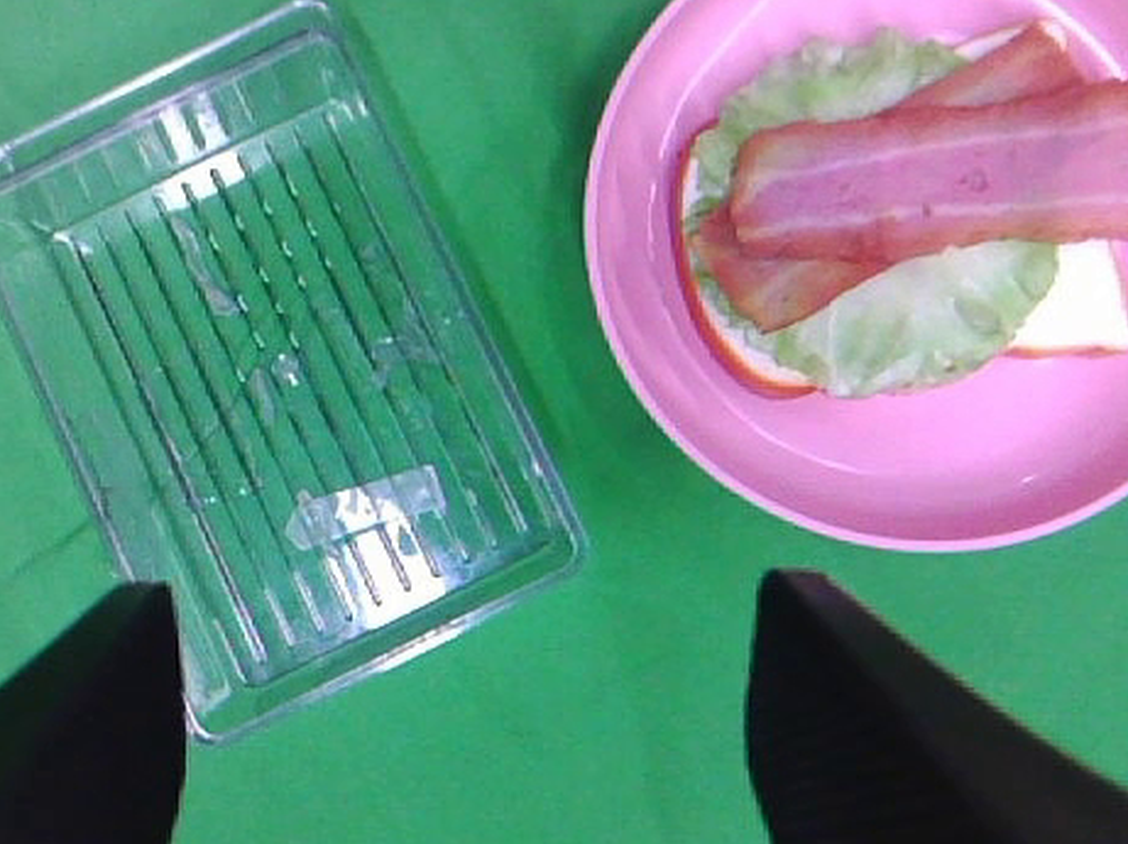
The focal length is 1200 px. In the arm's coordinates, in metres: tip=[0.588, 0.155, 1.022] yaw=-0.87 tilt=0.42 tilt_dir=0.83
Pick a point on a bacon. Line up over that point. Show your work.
Bacon: at (1070, 165)
Going straight down, the gripper lands at: (491, 481)
Error right in the picture ≈ 0.179 m
Error up in the picture ≈ 0.102 m
Picture right, in the arm's axes = (cos(yaw), sin(yaw)) = (cos(-0.87), sin(-0.87)) = (0.645, -0.764)
Picture up, in the arm's axes = (-sin(yaw), cos(yaw)) = (0.764, 0.645)
Move = error right * picture right + error up * picture up = 0.179 * (0.645, -0.764) + 0.102 * (0.764, 0.645) = (0.193, -0.071) m
New position = tip + move = (0.588, 0.155) + (0.193, -0.071) = (0.781, 0.084) m
Distance to move = sqrt(0.193^2 + (-0.071)^2) = 0.206 m
Already lined up (within 0.02 m)? 0.206 >= 0.02, so no
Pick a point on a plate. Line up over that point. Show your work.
Plate: at (999, 458)
Going straight down, the gripper lands at: (491, 481)
Error right in the picture ≈ 0.167 m
Error up in the picture ≈ 0.011 m
Picture right, in the arm's axes = (cos(yaw), sin(yaw)) = (cos(-0.87), sin(-0.87)) = (0.645, -0.764)
Picture up, in the arm's axes = (-sin(yaw), cos(yaw)) = (0.764, 0.645)
Move = error right * picture right + error up * picture up = 0.167 * (0.645, -0.764) + 0.011 * (0.764, 0.645) = (0.116, -0.120) m
New position = tip + move = (0.588, 0.155) + (0.116, -0.120) = (0.704, 0.035) m
Distance to move = sqrt(0.116^2 + (-0.120)^2) = 0.167 m
Already lined up (within 0.02 m)? 0.167 >= 0.02, so no
